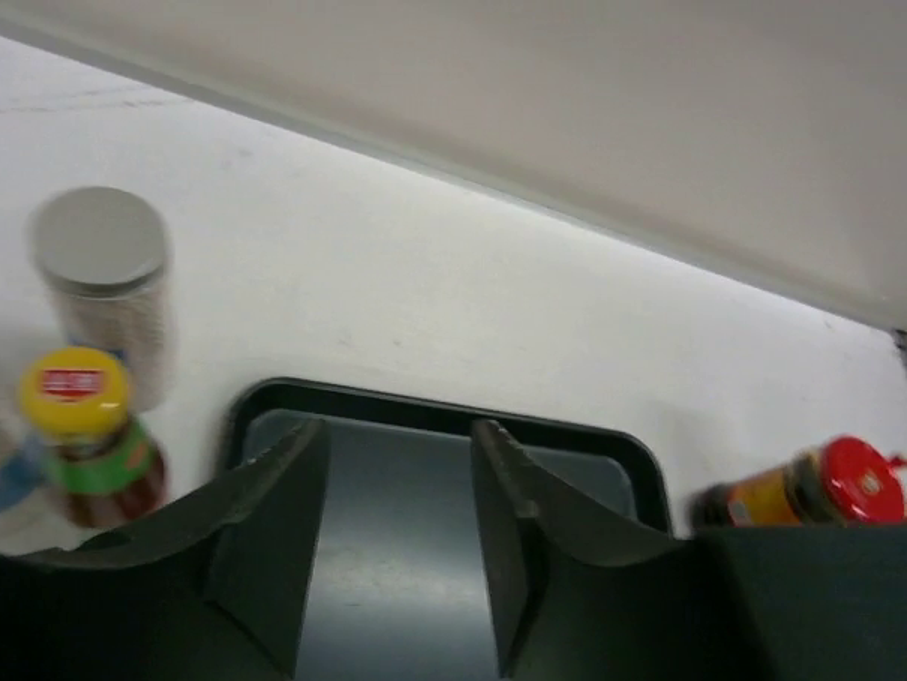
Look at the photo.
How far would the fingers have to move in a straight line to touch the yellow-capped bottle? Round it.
0.14 meters.
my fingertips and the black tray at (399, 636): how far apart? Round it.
0.27 meters.
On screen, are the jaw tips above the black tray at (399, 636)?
Yes.
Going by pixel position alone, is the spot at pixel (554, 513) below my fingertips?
Yes.
